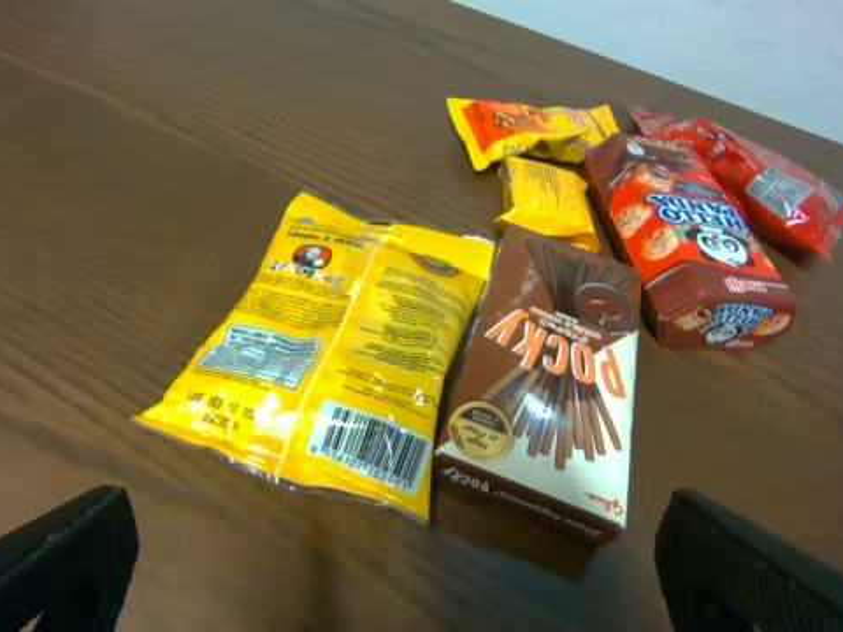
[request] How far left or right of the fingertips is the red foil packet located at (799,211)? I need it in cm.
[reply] My estimate is 25.6 centimetres to the right.
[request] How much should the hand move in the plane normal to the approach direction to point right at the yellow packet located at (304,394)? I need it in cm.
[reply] To line the gripper up with the yellow packet located at (304,394) in its own frame, it should move 3.2 centimetres to the left and 4.9 centimetres down.
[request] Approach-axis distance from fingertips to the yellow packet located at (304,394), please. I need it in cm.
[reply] The yellow packet located at (304,394) is 11.0 centimetres ahead.
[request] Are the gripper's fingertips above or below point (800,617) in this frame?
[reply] The gripper's fingertips appear above point (800,617) in the frame.
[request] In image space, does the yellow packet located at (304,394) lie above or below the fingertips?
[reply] In the picture, the yellow packet located at (304,394) is above the fingertips.
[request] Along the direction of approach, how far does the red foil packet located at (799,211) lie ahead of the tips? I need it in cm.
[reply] Close to 27.7 centimetres.
